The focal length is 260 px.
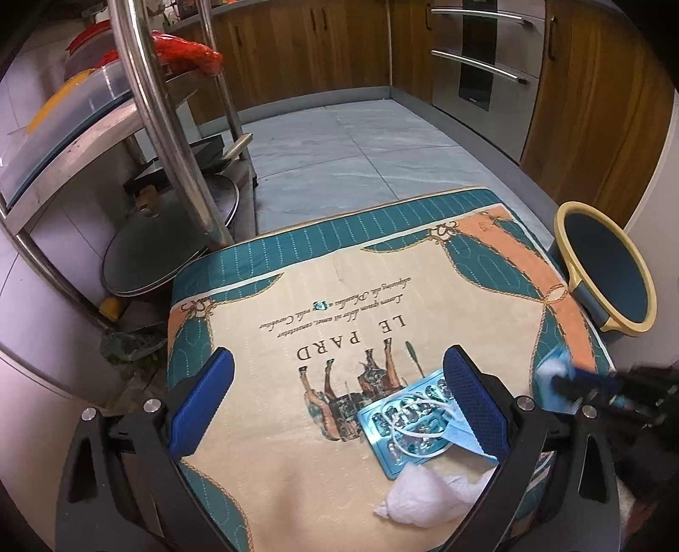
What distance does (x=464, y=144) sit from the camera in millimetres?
890

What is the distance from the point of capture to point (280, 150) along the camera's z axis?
3.232ft

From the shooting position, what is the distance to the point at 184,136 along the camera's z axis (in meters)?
0.212

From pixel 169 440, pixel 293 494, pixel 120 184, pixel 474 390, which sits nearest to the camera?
pixel 169 440

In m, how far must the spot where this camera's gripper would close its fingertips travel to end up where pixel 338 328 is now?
0.123

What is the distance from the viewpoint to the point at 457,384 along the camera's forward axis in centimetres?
9.2

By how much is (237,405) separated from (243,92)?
1.526 m

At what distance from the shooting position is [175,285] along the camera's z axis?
0.301 meters

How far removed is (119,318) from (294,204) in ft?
1.853

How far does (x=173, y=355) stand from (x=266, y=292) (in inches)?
5.24

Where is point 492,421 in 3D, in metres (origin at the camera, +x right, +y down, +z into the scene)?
(0.049, 0.045, 0.062)

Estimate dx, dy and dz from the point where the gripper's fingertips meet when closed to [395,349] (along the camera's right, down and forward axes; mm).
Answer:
(56, 32, 105)

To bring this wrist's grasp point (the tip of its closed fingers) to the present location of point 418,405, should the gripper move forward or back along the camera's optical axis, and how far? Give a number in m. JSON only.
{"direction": "forward", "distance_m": 0.064}

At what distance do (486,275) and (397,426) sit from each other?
197mm

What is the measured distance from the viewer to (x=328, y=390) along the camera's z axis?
0.712 feet

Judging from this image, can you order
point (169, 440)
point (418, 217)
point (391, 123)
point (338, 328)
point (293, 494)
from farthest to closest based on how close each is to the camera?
point (391, 123)
point (418, 217)
point (338, 328)
point (293, 494)
point (169, 440)

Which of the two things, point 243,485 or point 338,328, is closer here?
point 243,485

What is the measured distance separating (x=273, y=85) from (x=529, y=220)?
54.84 inches

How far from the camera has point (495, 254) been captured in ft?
0.938

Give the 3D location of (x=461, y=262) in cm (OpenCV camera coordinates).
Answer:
(14.9, -1.9, 28.5)

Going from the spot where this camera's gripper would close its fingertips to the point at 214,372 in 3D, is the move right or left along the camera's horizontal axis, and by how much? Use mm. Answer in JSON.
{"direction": "left", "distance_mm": 46}

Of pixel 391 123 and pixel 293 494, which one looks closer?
pixel 293 494

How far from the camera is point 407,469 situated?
14.0 cm

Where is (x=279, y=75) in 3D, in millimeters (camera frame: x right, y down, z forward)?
(-312, -1114, 1089)

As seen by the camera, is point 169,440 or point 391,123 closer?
point 169,440

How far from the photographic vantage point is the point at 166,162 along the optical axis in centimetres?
21.2

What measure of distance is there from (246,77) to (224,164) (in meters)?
1.066
